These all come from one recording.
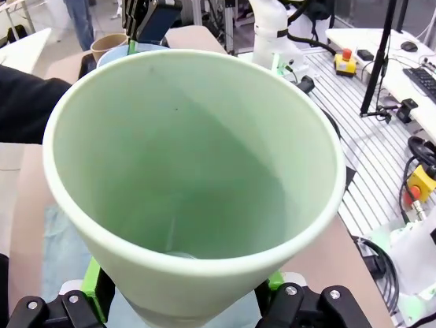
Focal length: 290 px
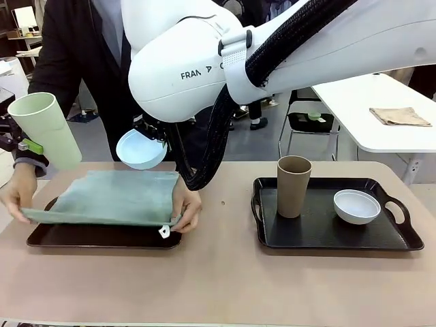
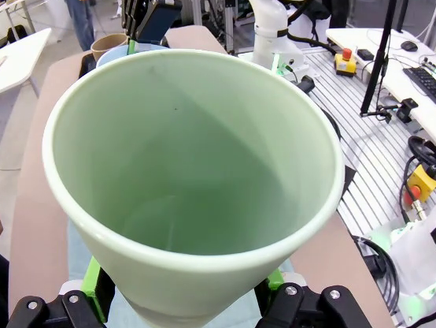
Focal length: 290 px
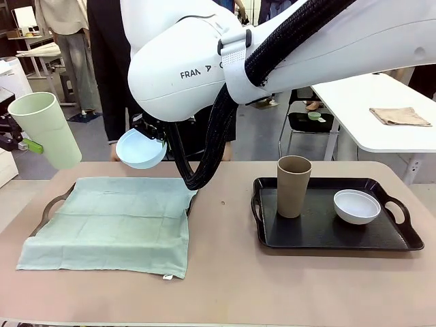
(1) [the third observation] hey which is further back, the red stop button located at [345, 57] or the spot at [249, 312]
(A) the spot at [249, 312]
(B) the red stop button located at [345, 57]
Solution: B
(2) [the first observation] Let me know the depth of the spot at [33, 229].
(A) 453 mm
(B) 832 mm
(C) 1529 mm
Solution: A
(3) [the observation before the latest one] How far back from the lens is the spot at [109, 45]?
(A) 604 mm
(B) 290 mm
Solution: A
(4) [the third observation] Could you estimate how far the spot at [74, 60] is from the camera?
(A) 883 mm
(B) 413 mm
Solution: A
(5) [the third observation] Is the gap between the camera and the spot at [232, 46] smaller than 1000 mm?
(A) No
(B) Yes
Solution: A
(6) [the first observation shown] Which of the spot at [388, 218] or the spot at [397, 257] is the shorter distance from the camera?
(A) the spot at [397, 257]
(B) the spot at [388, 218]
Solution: A
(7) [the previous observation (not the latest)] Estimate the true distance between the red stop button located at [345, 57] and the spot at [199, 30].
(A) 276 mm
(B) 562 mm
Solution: B
